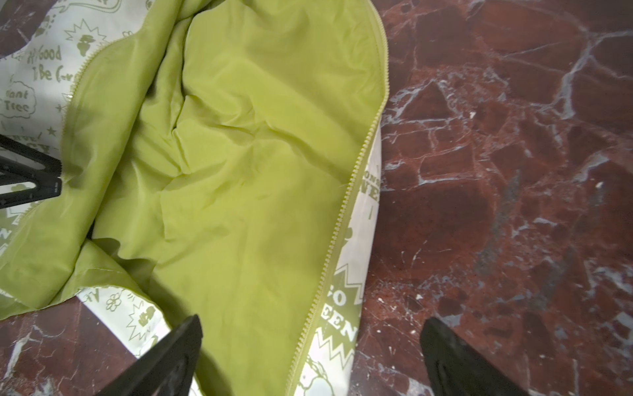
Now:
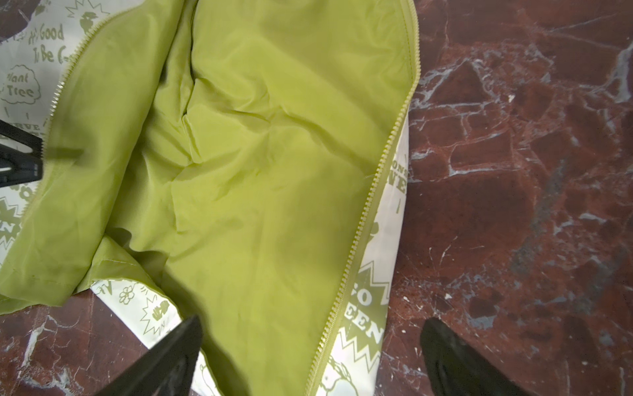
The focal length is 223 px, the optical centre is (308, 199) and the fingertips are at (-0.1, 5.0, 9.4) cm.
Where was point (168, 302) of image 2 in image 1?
[154, 308]
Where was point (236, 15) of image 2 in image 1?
[224, 38]
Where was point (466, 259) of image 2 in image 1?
[435, 262]
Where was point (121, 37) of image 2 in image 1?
[109, 59]
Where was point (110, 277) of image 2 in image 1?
[97, 285]
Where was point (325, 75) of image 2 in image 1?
[305, 93]
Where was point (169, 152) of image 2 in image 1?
[160, 163]
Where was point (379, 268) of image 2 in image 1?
[353, 270]
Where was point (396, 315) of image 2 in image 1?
[372, 316]
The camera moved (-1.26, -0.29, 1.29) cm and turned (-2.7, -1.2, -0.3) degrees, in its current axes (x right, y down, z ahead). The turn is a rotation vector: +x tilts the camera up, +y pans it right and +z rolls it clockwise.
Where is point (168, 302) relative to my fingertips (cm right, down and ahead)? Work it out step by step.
Same point in image 1: (154, 308)
Lens distortion: small
Corrected for the turn = (154, 308) rotated by (2.7, 1.2, 0.3) degrees = (163, 293)
Parallax in y = 293 - 302 = -9 px, too small to triangulate
Depth: about 18.9 cm
Right of the camera: about -11.9 cm
Down from the camera: about 8.2 cm
Offset = (right, down, depth) - fingertips = (-11.9, 8.2, 18.9) - (-0.1, 5.0, 9.4) = (-11.8, 3.2, 9.5) cm
Is that point where the fingertips would close? no
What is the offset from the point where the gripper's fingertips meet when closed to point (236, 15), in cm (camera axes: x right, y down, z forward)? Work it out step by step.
Same point in image 1: (224, 38)
Lens distortion: small
Corrected for the turn = (224, 38) rotated by (2.7, 1.2, 0.3) degrees = (227, 22)
Parallax in x = 227 - 236 = -9 px, too small to triangulate
Depth: about 21.0 cm
Right of the camera: about -6.8 cm
Down from the camera: about -16.3 cm
Offset = (right, down, depth) - fingertips = (-6.8, -16.3, 21.0) - (-0.1, 5.0, 9.4) = (-6.7, -21.3, 11.6) cm
Is that point where the fingertips would close? no
